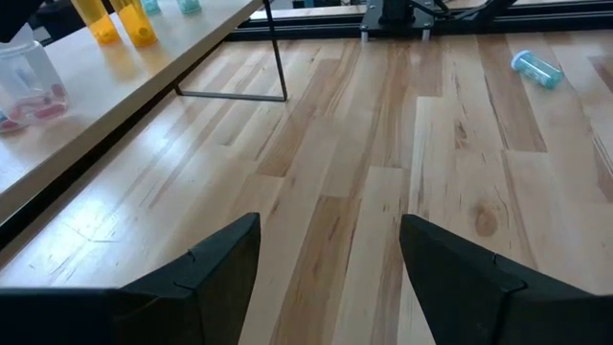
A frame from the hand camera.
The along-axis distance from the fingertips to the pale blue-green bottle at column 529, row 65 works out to 338mm.
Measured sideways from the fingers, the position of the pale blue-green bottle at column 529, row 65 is 282mm to the right.
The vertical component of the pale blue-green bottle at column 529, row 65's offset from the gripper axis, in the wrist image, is 53mm up.
